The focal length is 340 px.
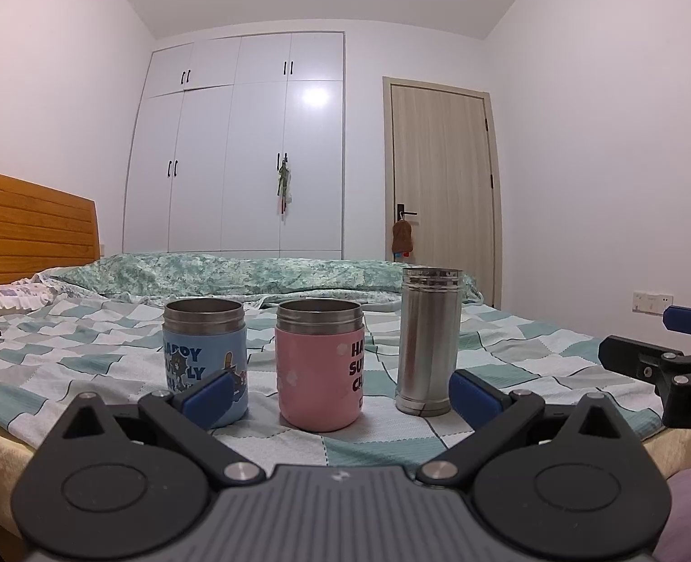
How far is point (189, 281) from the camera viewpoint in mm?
1162

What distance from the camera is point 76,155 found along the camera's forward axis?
59.40 inches

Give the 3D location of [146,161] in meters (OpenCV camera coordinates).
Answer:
(-1.524, -0.929, 2.165)

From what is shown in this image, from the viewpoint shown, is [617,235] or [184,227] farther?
[184,227]

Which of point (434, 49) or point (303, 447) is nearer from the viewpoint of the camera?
point (303, 447)

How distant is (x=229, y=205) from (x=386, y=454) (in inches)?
88.98

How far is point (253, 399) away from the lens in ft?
1.077

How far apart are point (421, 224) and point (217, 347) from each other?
220.0 centimetres

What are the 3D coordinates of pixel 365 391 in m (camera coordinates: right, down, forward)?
(0.022, 0.124, 0.365)

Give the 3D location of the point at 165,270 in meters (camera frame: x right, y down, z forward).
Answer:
(-0.695, -0.043, 1.181)

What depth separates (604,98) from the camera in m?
1.156

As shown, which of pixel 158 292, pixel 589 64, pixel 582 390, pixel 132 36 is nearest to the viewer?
pixel 582 390

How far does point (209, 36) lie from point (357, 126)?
62.57 inches

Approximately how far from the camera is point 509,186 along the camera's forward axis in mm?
2266

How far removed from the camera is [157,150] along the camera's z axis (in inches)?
85.33

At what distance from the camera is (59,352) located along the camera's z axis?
398 mm

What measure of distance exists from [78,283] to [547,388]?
1445 mm

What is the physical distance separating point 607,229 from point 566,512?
180.7 cm

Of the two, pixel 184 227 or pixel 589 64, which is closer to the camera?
pixel 589 64

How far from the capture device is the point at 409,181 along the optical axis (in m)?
2.302

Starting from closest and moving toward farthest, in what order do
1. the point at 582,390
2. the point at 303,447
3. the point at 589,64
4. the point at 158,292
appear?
the point at 303,447
the point at 582,390
the point at 158,292
the point at 589,64

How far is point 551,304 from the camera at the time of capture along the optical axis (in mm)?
1792

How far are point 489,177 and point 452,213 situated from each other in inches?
17.75
